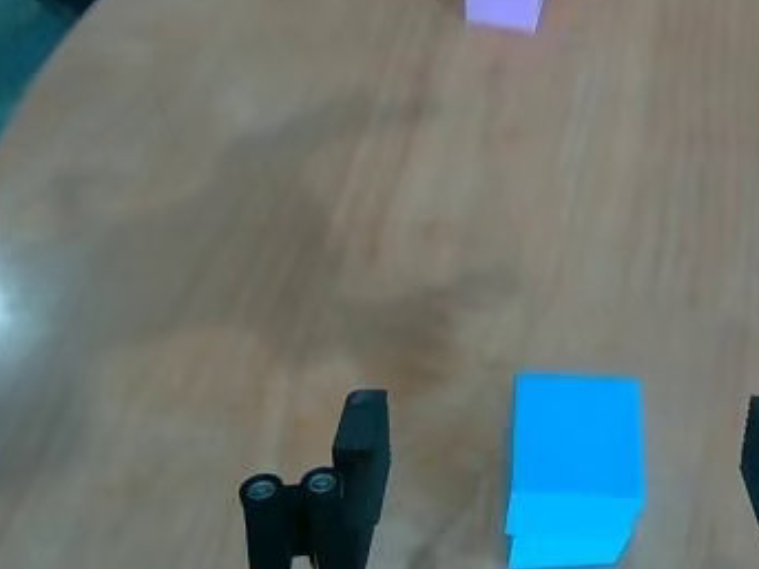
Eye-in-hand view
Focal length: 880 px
- Grasp planning: width of the block at (578, 423)? Tell me briefly.
- Maybe 3.0 cm.
